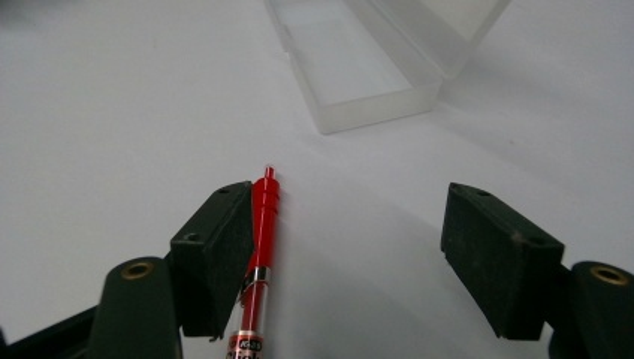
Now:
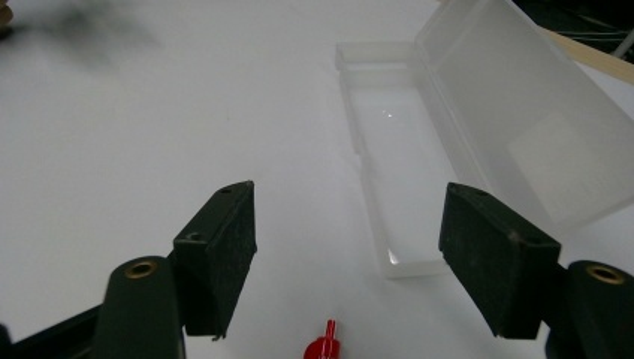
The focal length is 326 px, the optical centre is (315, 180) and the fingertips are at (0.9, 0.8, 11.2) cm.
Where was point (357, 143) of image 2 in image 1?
[286, 45]
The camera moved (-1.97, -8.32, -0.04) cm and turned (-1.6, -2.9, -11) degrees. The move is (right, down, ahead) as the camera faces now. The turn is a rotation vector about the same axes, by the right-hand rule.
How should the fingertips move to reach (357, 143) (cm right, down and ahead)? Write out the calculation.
In image 1: (286, 45)
Lens distortion: small
Corrected for the turn = (286, 45) rotated by (1.6, 2.9, 11) degrees = (330, 33)
Shift in y = 33 - 143 = -110 px
Pixels from centre = 33 - 180 = -147 px
Depth = (focal length * move down - pixels from centre * move ahead) / shift = (326 * (-8.32) - (-147) * (-0.04)) / (-110) = (-2712.32 - 5.88) / (-110) = -2718.2 / (-110) = 24.7 cm
Right of the camera = (x - centre x) * depth / focal length = (357 - 315) * 24.7 / 326 = 3.2 cm
Down from the camera = (y - centre y) * depth / focal length = (143 - 180) * 24.7 / 326 = -2.8 cm
From the fingertips = (right, down, depth) - fingertips = (3.2, -2.8, 24.7) - (0.9, 0.8, 11.2) = (2.3, -3.6, 13.5) cm
Between the fingers? no
